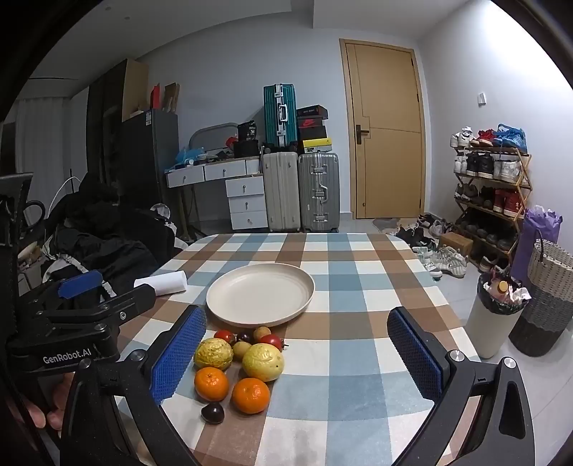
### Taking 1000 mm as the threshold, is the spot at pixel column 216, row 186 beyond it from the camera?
Yes

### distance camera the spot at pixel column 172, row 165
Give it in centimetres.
223.6 cm

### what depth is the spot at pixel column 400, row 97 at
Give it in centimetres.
228.7 cm

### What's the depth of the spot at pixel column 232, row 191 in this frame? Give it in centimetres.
207.8 cm

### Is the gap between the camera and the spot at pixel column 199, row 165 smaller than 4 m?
Yes

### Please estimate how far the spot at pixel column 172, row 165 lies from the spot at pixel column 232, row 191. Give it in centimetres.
100.2 cm

